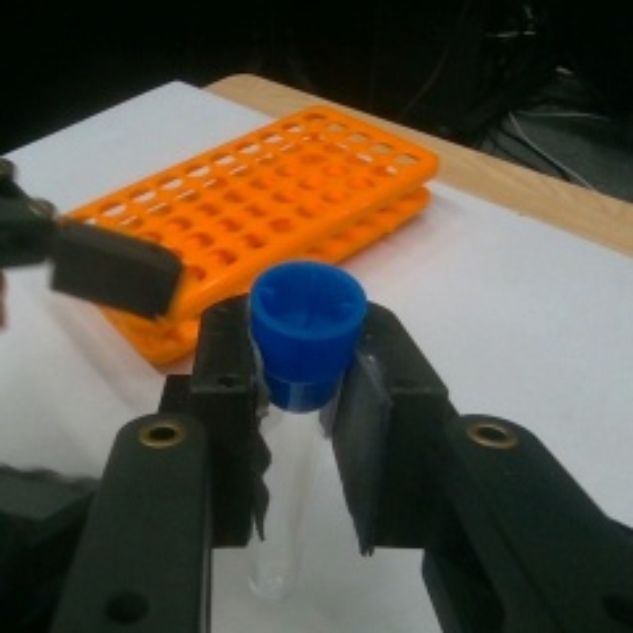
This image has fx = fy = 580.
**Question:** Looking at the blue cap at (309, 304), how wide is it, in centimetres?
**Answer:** I'd say 1.5 cm.

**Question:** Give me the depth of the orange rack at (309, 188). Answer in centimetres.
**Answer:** I'd say 38.0 cm.

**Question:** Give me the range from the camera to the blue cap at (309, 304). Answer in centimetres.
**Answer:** That's 8.6 cm.

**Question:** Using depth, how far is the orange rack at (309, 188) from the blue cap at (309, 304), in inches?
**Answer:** Somewhere around 12.1 in.

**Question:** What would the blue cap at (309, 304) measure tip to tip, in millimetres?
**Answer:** About 23 mm.

